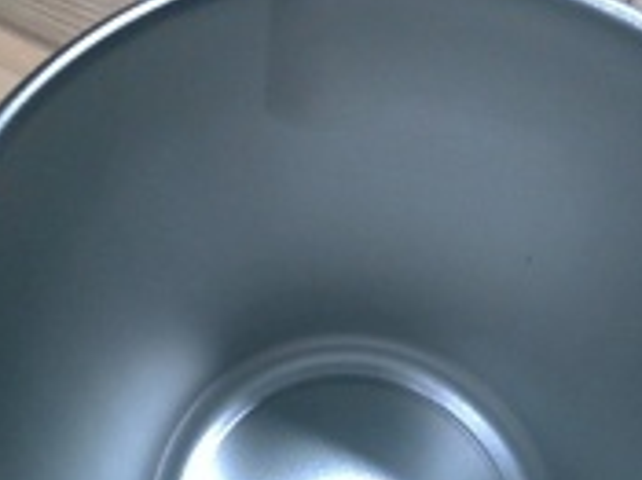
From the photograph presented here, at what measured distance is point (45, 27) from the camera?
0.24m

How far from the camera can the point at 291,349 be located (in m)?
0.12

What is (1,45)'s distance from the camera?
233 mm

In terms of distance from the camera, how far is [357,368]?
0.415 ft

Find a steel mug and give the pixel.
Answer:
(409, 335)
